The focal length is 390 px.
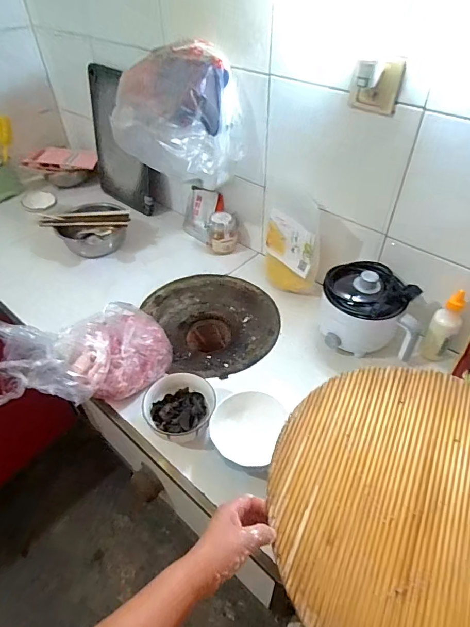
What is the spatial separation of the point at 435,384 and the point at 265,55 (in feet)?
2.32

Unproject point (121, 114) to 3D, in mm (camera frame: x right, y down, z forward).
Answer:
(-264, -463, 913)

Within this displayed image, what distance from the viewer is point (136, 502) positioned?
133.5 centimetres

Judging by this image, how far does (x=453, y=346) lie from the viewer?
2.754 ft

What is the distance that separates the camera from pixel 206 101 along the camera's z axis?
83.3cm

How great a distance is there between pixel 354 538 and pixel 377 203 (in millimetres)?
623

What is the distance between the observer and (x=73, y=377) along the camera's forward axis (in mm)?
711

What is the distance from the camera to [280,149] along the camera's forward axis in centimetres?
91.1

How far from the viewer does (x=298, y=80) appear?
79.0 centimetres

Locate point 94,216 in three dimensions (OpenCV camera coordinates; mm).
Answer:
(-416, -285, 1157)

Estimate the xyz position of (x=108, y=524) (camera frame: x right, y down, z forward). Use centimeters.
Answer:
(-41.9, 70.2, 130.5)

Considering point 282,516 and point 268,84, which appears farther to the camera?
point 268,84

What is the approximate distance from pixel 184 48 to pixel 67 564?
147.7cm

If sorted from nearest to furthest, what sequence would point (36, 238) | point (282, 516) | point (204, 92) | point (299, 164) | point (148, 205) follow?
point (282, 516) < point (204, 92) < point (299, 164) < point (36, 238) < point (148, 205)

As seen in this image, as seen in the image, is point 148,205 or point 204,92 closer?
point 204,92

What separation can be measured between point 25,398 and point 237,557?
121.3 cm

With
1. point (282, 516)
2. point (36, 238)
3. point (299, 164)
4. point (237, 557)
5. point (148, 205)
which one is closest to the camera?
point (237, 557)

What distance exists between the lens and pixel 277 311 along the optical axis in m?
0.96

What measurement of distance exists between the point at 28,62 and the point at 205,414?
55.63 inches

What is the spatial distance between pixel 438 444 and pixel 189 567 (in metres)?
0.38

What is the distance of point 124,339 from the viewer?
0.79 meters

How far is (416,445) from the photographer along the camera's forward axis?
0.56 m

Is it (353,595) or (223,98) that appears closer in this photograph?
(353,595)
